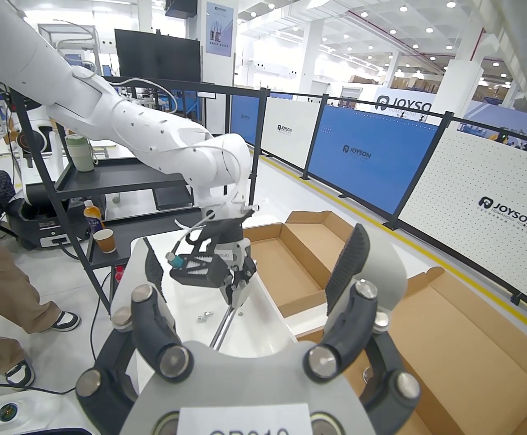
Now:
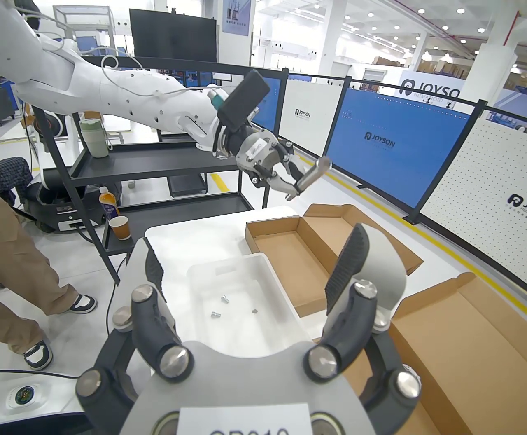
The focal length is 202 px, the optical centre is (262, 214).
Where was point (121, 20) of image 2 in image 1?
[106, 39]
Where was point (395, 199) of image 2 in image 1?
[375, 207]
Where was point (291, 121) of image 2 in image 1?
[273, 136]
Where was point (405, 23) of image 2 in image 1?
[378, 43]
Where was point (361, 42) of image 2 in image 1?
[338, 61]
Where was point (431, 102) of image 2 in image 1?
[405, 116]
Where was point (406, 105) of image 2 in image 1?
[382, 120]
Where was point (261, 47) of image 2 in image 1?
[243, 67]
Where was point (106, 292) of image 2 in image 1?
[89, 309]
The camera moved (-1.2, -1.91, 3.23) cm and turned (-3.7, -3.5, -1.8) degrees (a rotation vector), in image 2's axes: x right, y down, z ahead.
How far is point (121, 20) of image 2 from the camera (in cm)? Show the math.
In image 1: (106, 39)
Lens distortion: too large to triangulate
Estimated depth ≈ 275.4 cm
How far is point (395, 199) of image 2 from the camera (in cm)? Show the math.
In image 1: (375, 207)
Lens distortion: small
With the camera's turn undone = (375, 207) rotated by (3.7, 3.5, 1.8) degrees = (393, 197)
Shift in x = 393 - 395 = -2 px, too small to triangulate
Estimated depth ≈ 188.2 cm
